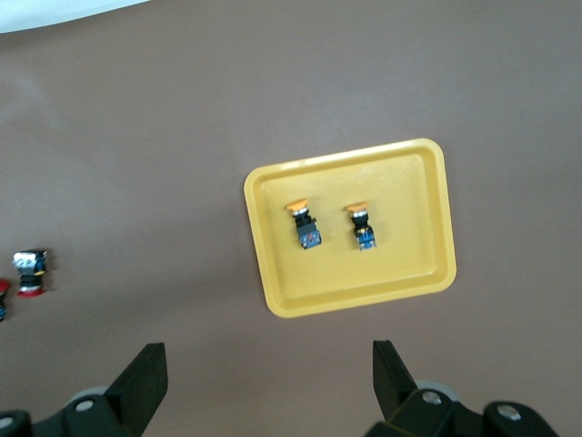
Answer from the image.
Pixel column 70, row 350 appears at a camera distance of 64.9 cm.
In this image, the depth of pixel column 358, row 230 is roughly 58.9 cm.
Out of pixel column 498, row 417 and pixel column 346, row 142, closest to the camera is pixel column 498, row 417.
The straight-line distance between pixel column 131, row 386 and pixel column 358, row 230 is 50.0 cm.
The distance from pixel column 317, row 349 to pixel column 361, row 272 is 16.5 cm.
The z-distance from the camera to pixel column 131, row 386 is 11.7 cm.
